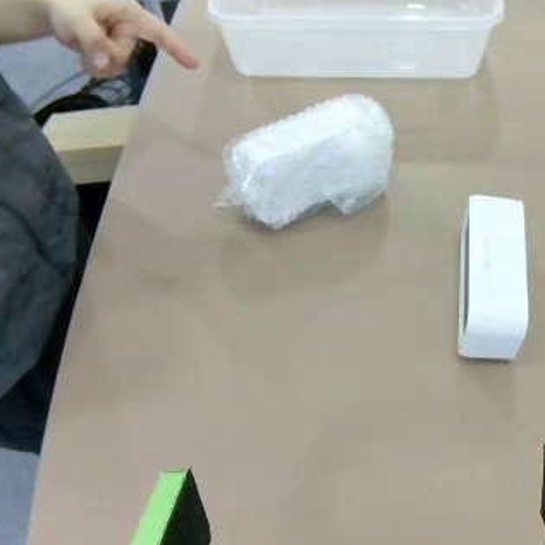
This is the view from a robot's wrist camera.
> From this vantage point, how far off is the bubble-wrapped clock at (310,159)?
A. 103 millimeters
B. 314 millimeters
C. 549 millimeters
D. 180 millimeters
C.
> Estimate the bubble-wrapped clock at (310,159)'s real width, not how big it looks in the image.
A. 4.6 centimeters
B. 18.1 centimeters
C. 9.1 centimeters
C.
